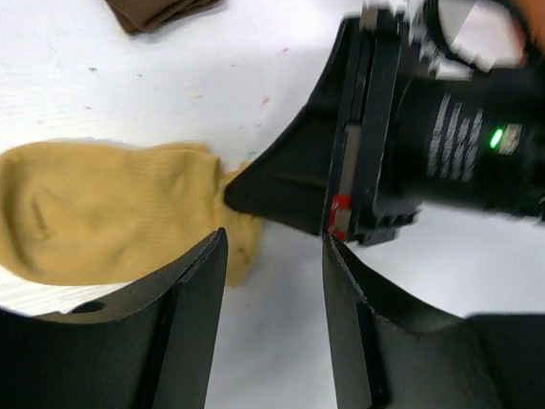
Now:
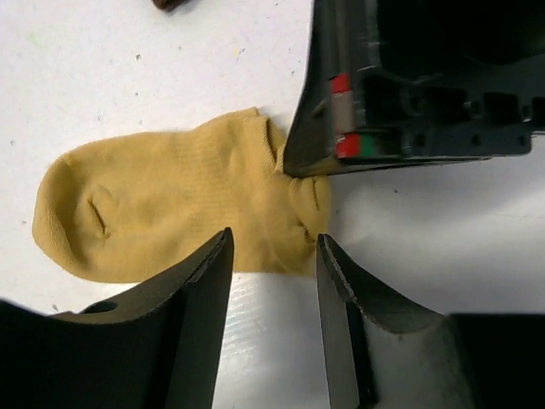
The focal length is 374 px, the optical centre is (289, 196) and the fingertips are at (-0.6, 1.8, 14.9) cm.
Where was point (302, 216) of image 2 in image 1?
[242, 243]
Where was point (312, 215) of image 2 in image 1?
[250, 244]
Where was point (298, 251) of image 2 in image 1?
[239, 271]
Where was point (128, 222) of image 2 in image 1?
[71, 226]
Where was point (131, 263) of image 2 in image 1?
[74, 267]
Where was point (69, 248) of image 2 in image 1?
[14, 248]
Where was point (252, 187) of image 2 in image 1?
[193, 209]
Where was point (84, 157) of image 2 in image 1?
[31, 157]
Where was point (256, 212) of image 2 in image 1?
[195, 231]
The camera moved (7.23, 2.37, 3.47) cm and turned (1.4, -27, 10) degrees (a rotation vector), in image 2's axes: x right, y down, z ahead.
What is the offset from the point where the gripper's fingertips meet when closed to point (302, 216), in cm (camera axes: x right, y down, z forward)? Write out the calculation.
In image 1: (242, 243)
Lens distortion: small
Corrected for the turn = (242, 243) rotated by (-1.4, 27, -10) degrees = (434, 247)
Disparity in x = 434 - 302 = 132 px
Pixels from centre = 434 - 289 = 145 px
Depth = (focal length × move right - pixels from centre × move ahead) / disparity = (374 × 7.23 - 145 × 3.47) / 132 = (2704.02 - 503.15) / 132 = 2200.87 / 132 = 16.7 cm
Right of the camera = (x - centre x) × depth / focal length = (302 - 289) × 16.7 / 374 = 0.6 cm
Down from the camera = (y - centre y) × depth / focal length = (216 - 196) × 16.7 / 374 = 0.9 cm
From the fingertips = (right, down, depth) - fingertips = (0.6, 0.9, 16.7) - (-0.6, 1.8, 14.9) = (1.2, -0.9, 1.8) cm
Between the fingers? no
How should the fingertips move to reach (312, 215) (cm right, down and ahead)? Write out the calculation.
In image 1: (250, 244)
Lens distortion: small
Corrected for the turn = (250, 244) rotated by (-1.4, 27, -10) degrees = (443, 247)
Disparity in x = 443 - 312 = 131 px
Pixels from centre = 443 - 289 = 154 px
Depth = (focal length × move right - pixels from centre × move ahead) / disparity = (374 × 7.23 - 154 × 3.47) / 131 = (2704.02 - 534.38) / 131 = 2169.64 / 131 = 16.6 cm
Right of the camera = (x - centre x) × depth / focal length = (312 - 289) × 16.6 / 374 = 1.0 cm
Down from the camera = (y - centre y) × depth / focal length = (215 - 196) × 16.6 / 374 = 0.8 cm
From the fingertips = (right, down, depth) - fingertips = (1.0, 0.8, 16.6) - (-0.6, 1.8, 14.9) = (1.6, -1.0, 1.7) cm
Between the fingers? no
